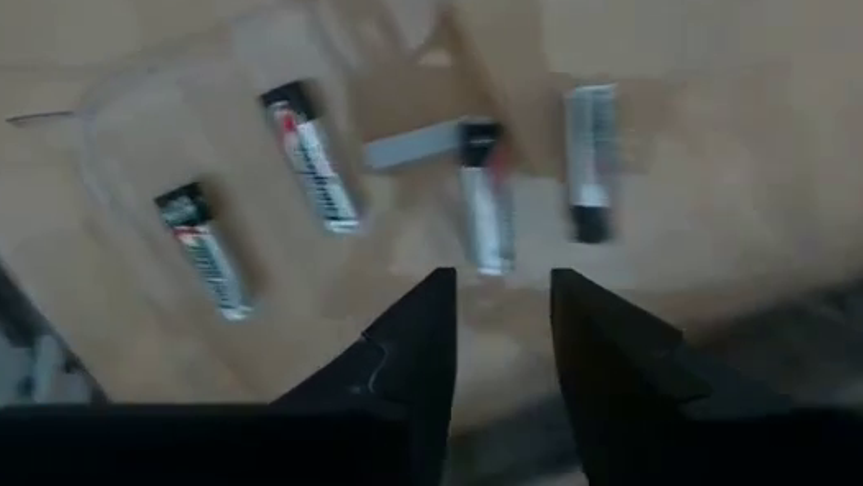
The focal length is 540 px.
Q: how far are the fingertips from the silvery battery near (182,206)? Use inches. Something like 5.0 in.
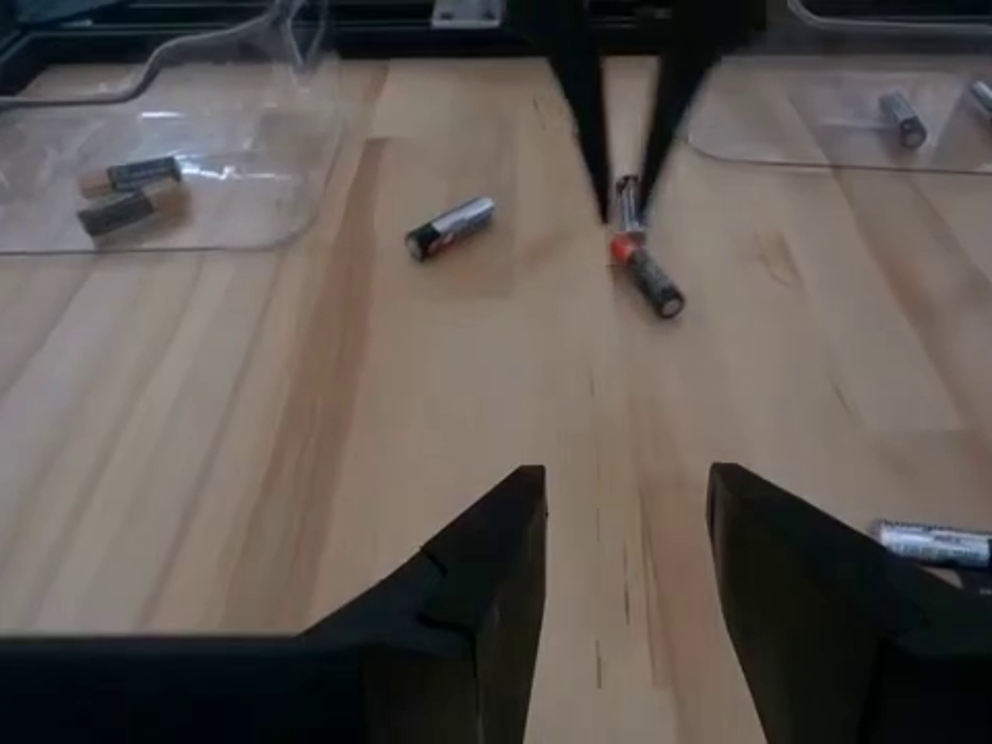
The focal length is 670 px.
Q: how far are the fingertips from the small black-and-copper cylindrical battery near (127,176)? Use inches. Something like 14.1 in.
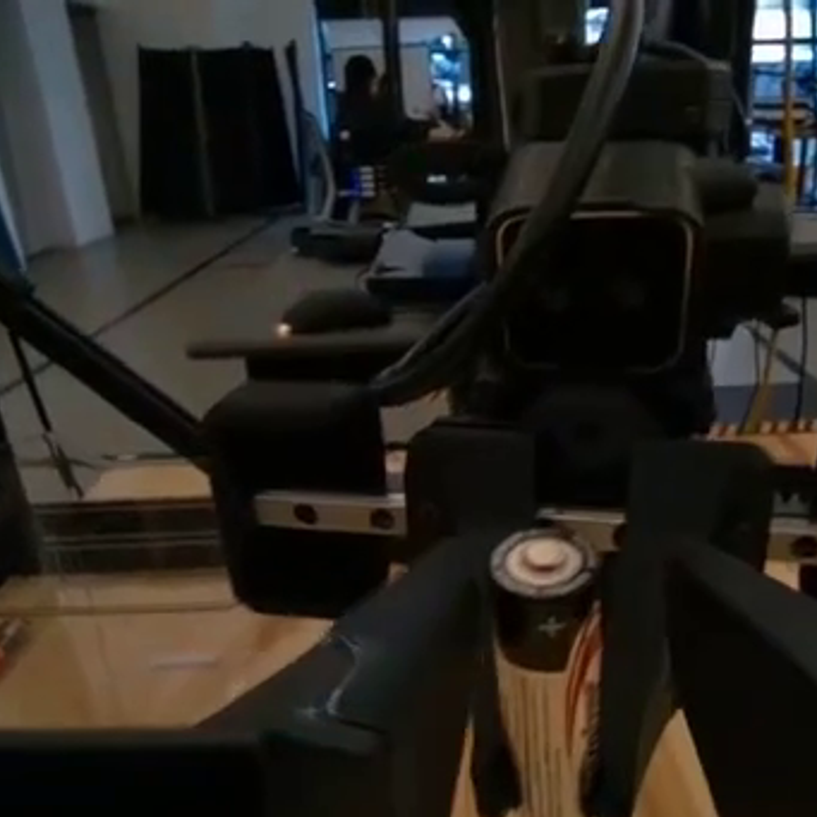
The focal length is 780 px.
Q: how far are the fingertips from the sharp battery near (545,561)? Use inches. Something like 0.5 in.
